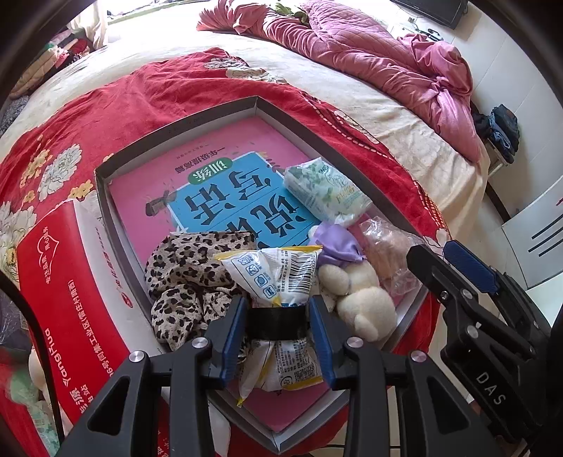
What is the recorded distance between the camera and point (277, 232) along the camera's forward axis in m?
0.192

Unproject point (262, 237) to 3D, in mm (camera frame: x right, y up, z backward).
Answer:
(-15, 8, -188)

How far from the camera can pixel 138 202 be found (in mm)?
179

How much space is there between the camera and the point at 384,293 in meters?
0.136

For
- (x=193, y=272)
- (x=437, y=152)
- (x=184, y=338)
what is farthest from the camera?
(x=437, y=152)

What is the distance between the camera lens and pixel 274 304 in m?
0.119

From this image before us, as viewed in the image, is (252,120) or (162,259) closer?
(162,259)

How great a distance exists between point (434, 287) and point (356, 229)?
98 millimetres

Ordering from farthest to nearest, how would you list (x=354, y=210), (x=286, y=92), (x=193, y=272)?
(x=286, y=92), (x=354, y=210), (x=193, y=272)

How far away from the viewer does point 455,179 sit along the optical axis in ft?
1.031

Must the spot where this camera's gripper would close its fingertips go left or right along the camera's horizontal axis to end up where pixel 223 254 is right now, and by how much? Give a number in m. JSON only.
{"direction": "left", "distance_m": 0.035}

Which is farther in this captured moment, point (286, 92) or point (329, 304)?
point (286, 92)

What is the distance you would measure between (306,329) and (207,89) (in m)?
0.359

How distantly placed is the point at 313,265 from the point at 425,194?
0.229 m

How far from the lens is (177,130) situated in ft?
0.672

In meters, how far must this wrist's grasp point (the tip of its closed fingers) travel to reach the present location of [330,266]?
0.044

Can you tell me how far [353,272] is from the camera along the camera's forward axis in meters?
0.145

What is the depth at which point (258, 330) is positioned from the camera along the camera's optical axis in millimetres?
119

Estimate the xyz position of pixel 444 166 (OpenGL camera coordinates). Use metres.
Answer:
(0.336, 0.163, -0.324)

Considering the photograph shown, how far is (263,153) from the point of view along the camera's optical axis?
231mm

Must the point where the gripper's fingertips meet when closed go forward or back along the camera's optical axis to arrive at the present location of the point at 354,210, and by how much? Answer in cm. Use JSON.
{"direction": "forward", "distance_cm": 5.5}

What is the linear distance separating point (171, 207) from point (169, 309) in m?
0.105

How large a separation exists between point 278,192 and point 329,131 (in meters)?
0.144

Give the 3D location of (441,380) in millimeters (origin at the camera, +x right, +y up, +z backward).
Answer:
(56, -46, -48)

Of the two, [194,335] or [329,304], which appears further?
[329,304]

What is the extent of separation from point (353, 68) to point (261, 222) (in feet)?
1.808

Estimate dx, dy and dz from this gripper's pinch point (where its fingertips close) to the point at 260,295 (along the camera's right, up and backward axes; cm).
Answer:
(-1.0, 0.7, 1.1)
